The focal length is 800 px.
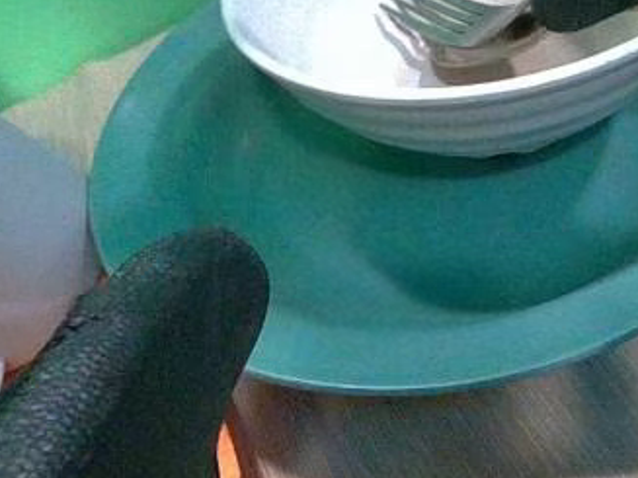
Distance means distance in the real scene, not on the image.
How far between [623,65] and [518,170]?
7.6 centimetres

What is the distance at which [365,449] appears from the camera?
0.682 feet

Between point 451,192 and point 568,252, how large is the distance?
0.146ft

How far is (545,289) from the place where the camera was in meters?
0.209

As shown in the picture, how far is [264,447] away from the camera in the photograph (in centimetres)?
21.8

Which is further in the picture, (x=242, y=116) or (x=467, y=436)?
(x=242, y=116)

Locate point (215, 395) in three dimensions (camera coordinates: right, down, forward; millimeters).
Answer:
(-11, 17, 90)

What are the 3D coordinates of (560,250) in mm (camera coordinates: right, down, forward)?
(67, 4, 216)

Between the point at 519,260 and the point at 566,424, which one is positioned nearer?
the point at 566,424

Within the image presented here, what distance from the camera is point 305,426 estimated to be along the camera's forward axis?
0.217 meters

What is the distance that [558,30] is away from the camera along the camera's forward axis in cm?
19.7

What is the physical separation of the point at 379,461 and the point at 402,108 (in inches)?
3.54

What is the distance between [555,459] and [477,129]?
82 mm

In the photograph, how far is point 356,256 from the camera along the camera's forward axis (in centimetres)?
23.7

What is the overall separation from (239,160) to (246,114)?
22mm

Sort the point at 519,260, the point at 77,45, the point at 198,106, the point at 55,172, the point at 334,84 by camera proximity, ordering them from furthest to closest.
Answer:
the point at 77,45 > the point at 198,106 > the point at 55,172 > the point at 519,260 > the point at 334,84

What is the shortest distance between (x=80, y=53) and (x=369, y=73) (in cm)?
16.7

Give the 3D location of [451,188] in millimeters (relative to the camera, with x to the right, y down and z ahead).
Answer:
(41, -16, 244)

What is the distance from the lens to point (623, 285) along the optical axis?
18.2cm

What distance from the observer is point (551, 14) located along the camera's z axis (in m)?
0.193

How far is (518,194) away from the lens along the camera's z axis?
0.765 ft

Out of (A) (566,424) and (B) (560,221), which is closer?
(A) (566,424)

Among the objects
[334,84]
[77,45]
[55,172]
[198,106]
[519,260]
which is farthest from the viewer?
[77,45]
